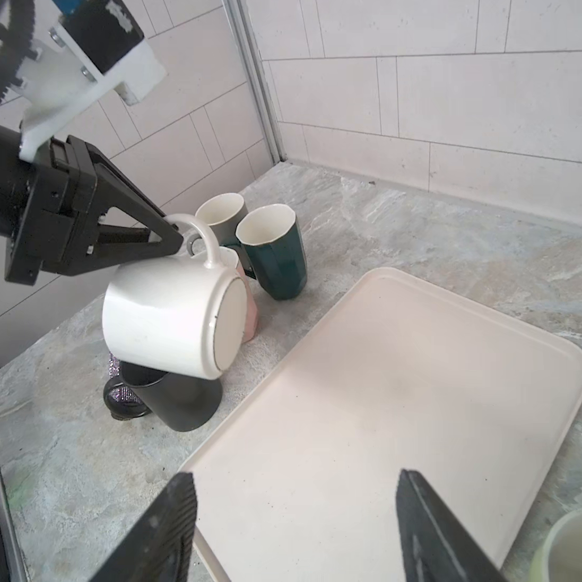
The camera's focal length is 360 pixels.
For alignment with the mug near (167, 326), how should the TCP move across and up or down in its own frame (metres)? 0.082 m left / 0.044 m down.
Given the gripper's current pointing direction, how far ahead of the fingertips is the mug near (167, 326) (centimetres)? 14.6 cm.
